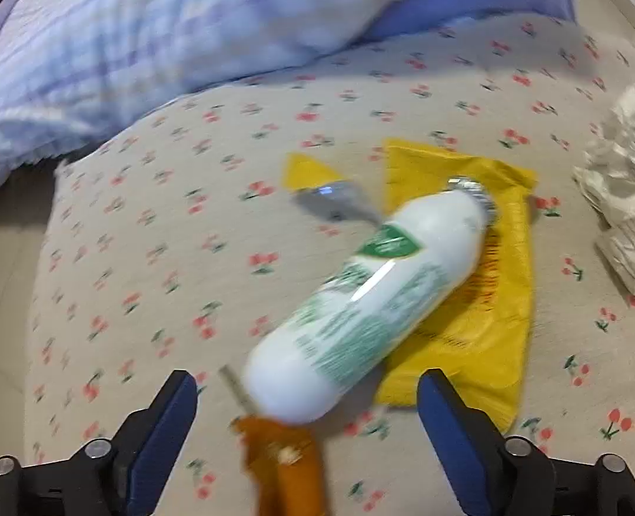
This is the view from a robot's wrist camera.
What's the z-distance of the point at (190, 174) from the camera? Roughly is fine.
Answer: 0.23 m
Pick the nearer of the point at (255, 359) and the point at (199, 99).
Answer: the point at (255, 359)
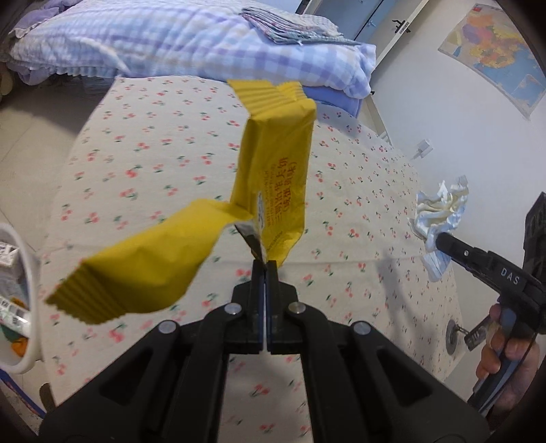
What's the z-distance of the point at (373, 160) from the camera? Roughly is fine.
Answer: 0.38 m
Pick the nearer of the point at (246, 320) and the point at (360, 284).
Answer: the point at (246, 320)
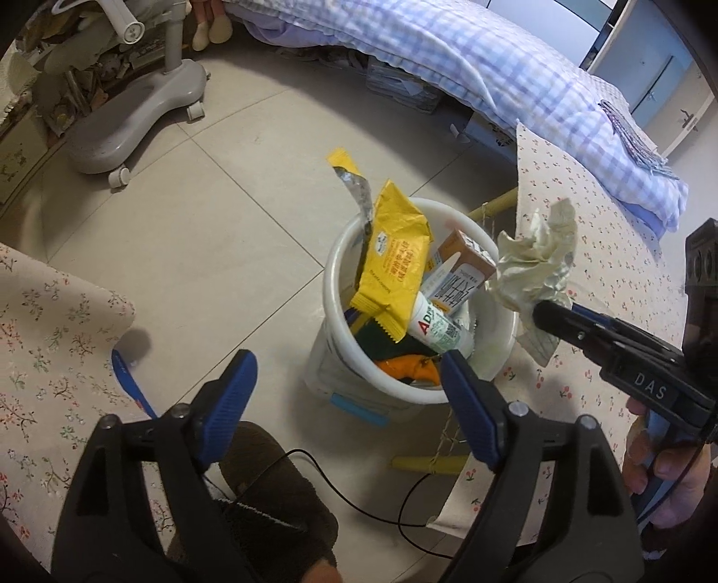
What's the z-distance of the point at (251, 152) from the camera? Roughly is fine.
Answer: 0.64 m
Pick the nearer of the point at (450, 304) and the point at (339, 248).
Answer: the point at (339, 248)
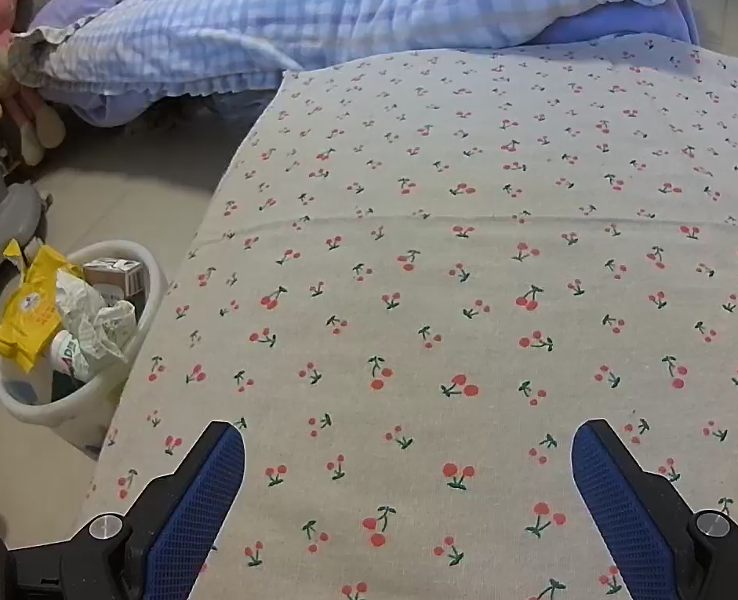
What's the z-distance of the point at (398, 491) from the camera? Roughly is fine.
Answer: 0.20 m
Pick the nearer of the point at (604, 150) and the point at (229, 176).
Answer: the point at (604, 150)
